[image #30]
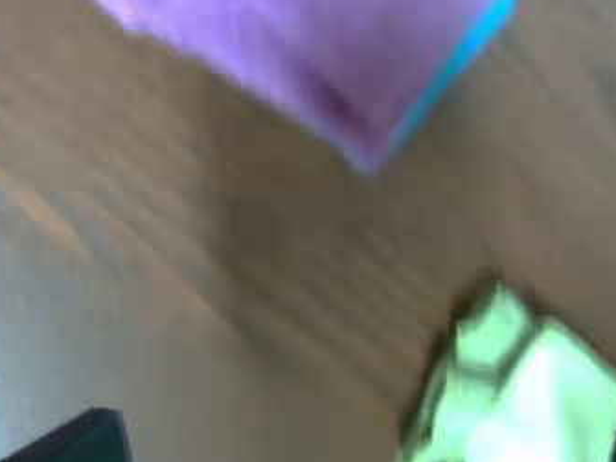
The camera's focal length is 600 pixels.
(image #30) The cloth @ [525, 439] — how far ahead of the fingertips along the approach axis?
around 5.4 in
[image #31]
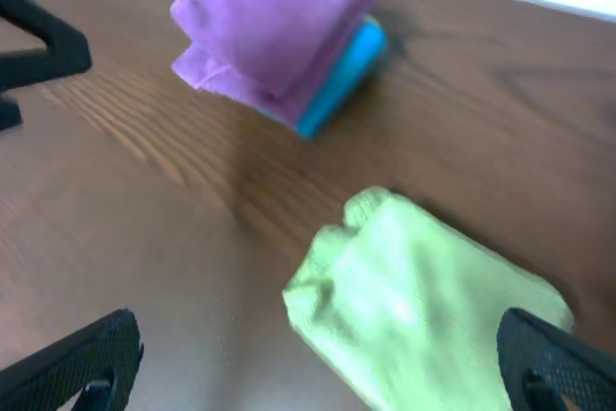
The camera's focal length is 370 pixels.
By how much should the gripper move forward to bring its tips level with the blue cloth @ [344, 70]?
around 10.8 in
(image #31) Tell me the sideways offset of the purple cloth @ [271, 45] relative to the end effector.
left 1.4 in
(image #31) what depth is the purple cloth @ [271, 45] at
around 11.9 in
